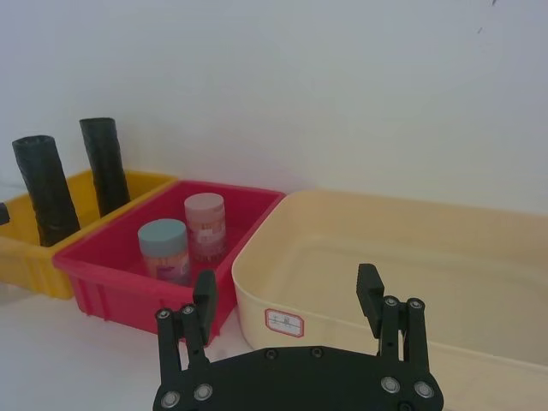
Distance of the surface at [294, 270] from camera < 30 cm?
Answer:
no
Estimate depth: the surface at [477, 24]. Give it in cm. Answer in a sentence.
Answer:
The surface at [477, 24] lies at roughly 34.3 cm from the camera.
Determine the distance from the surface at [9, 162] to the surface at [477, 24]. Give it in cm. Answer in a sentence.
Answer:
Measured point to point, the surface at [9, 162] and the surface at [477, 24] are 81.4 cm apart.
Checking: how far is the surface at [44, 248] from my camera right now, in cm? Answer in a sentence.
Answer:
The estimated depth of the surface at [44, 248] from the camera is 34.5 cm.
